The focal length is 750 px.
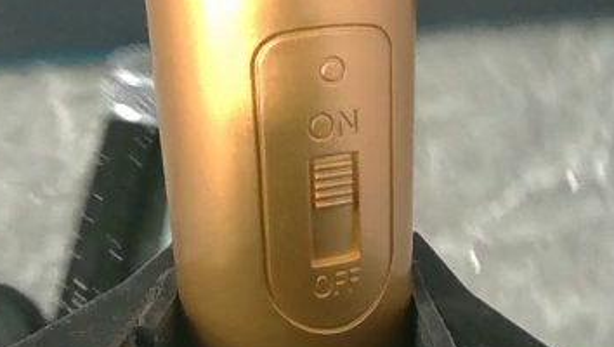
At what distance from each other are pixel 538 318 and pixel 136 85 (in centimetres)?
26.5

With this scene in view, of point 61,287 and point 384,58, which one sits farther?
point 61,287

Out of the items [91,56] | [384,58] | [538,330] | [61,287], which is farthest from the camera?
[91,56]

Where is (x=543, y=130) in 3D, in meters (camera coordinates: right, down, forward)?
(0.140, -0.025, 0.437)

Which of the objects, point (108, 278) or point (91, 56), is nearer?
point (108, 278)

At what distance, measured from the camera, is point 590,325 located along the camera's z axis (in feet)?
1.337

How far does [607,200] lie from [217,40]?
381mm

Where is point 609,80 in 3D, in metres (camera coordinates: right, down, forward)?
(0.179, -0.055, 0.436)

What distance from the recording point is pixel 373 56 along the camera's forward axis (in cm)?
9.0

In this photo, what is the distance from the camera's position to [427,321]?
0.315 feet

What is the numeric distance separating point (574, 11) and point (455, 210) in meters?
0.137

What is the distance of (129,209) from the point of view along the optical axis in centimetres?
44.6

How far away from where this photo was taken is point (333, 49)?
0.286ft

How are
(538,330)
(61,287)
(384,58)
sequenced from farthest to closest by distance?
1. (61,287)
2. (538,330)
3. (384,58)

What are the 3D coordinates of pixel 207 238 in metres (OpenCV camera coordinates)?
(-0.013, 0.008, 0.097)

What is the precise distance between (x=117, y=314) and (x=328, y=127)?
3.6 centimetres

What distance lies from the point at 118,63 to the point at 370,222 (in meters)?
0.381

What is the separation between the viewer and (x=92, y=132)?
496 mm

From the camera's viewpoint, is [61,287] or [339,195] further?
[61,287]

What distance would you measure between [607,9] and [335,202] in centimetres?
39.1

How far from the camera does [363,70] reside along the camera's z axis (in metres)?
0.090

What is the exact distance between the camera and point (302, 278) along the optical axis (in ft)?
0.313

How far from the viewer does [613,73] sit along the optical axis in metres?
0.437
